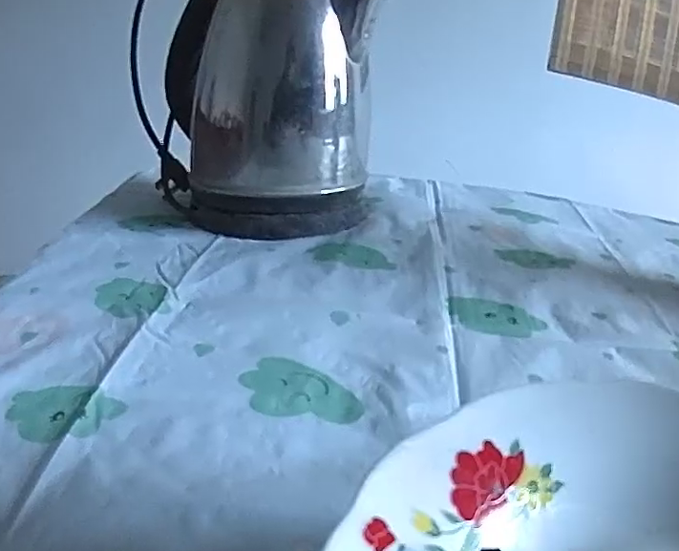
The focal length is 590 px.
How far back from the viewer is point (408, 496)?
121mm

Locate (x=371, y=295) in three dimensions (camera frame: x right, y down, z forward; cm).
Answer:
(2.1, 1.3, 38.3)

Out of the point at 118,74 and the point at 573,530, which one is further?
the point at 118,74

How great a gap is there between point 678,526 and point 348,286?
0.923ft

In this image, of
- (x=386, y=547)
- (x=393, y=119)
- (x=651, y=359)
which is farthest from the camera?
(x=393, y=119)

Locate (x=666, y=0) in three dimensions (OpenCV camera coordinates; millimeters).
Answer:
(953, -931, 1481)

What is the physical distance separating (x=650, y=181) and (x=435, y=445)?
1.869 m

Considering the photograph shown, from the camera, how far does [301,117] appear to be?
463 millimetres

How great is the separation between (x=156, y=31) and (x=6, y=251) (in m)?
1.006

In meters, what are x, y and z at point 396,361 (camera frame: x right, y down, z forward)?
(0.031, 0.046, 0.310)

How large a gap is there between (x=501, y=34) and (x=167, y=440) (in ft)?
5.363

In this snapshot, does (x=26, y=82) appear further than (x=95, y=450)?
Yes

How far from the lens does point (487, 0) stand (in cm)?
153.3

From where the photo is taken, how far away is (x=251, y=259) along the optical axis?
42.6cm

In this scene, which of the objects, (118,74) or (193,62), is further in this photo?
(118,74)

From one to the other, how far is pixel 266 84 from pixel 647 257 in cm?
38.7

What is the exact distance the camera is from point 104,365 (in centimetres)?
29.6

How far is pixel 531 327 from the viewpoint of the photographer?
35.8cm

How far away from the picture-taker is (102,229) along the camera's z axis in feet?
1.596

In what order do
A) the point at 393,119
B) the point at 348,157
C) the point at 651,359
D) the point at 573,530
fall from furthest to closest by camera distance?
the point at 393,119 > the point at 348,157 > the point at 651,359 > the point at 573,530

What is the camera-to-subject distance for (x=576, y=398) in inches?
6.00

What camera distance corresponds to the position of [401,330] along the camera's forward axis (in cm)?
34.2

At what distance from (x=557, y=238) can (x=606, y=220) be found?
135 mm
